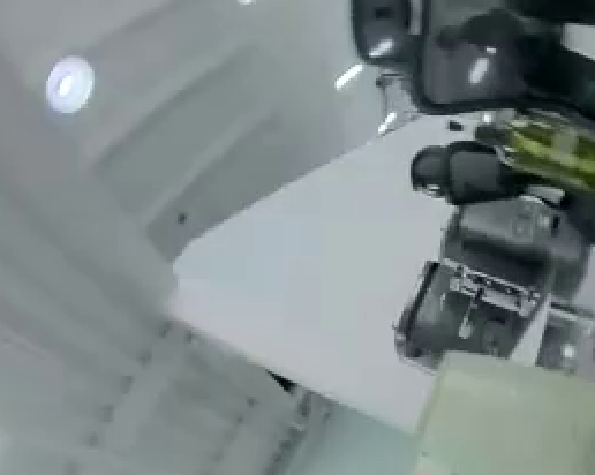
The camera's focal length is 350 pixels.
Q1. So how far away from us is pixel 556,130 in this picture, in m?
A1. 0.303 m

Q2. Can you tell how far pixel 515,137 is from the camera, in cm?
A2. 33.0 cm

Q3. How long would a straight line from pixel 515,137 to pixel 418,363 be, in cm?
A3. 162.0 cm

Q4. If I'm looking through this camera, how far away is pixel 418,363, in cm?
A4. 169.0 cm

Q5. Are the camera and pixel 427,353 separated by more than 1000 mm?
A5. yes

